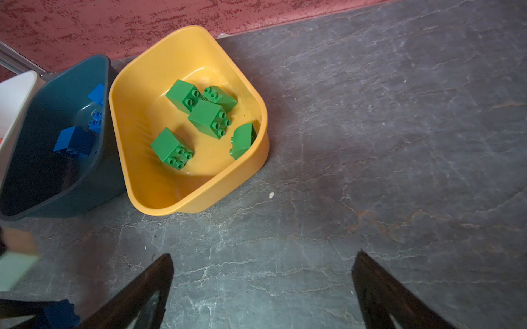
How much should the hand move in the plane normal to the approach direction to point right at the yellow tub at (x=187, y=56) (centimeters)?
left by 11.5 centimeters, up by 9.2 centimeters
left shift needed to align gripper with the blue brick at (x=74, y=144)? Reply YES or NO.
YES
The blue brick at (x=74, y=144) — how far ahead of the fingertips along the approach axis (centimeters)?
22.5 centimeters
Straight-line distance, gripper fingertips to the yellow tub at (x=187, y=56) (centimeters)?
31.8 centimeters
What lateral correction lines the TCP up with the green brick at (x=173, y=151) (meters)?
left by 0.108 meters
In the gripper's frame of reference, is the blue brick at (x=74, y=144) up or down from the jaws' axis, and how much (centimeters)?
down by 2.9 centimeters
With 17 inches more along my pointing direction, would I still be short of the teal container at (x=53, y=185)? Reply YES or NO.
NO
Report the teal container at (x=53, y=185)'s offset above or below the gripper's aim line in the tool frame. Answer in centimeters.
down by 8.0 centimeters
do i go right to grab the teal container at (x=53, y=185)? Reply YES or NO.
NO
